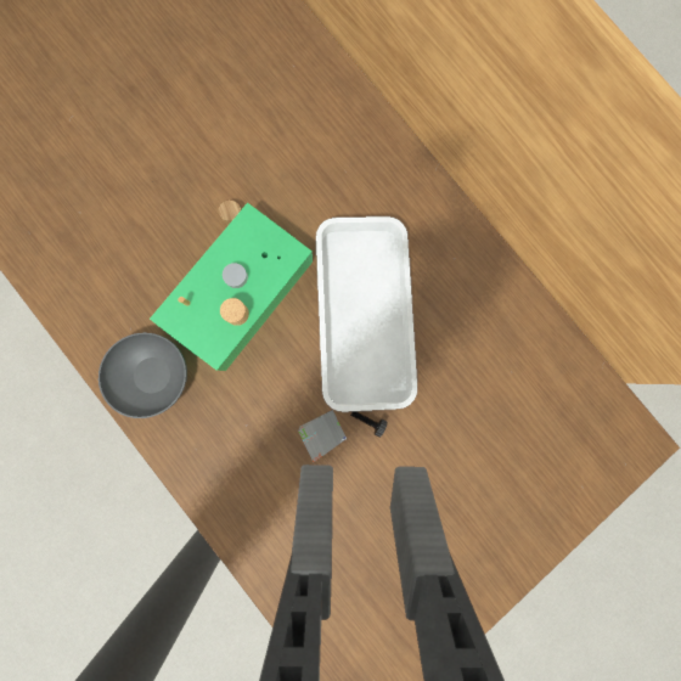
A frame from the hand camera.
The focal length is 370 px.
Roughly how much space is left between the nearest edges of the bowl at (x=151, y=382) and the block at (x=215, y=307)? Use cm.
0.9
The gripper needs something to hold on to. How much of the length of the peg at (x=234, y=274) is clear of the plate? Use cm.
1.2
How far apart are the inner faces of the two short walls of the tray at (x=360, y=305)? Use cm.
24.5
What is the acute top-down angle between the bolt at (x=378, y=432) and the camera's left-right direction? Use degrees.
28
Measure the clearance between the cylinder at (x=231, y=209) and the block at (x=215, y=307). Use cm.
0.9
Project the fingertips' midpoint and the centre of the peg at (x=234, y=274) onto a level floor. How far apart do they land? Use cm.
20.3
